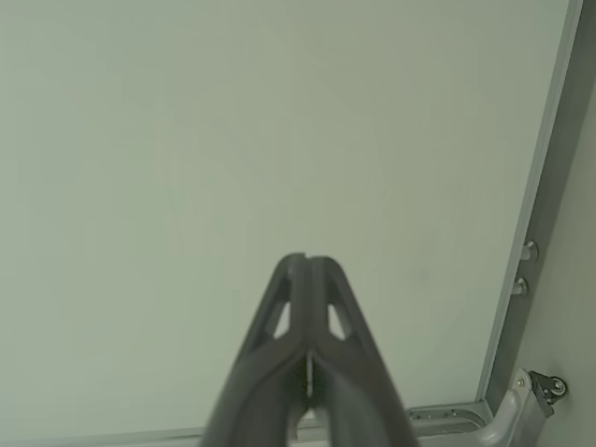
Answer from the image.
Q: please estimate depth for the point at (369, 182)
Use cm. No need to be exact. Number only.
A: 82
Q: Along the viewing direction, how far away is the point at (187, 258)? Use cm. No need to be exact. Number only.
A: 86
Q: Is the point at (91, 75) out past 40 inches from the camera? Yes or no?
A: no
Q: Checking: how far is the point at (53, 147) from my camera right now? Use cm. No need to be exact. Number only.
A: 74
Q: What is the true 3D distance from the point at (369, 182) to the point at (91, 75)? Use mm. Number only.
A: 429
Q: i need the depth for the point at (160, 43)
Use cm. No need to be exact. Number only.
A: 69
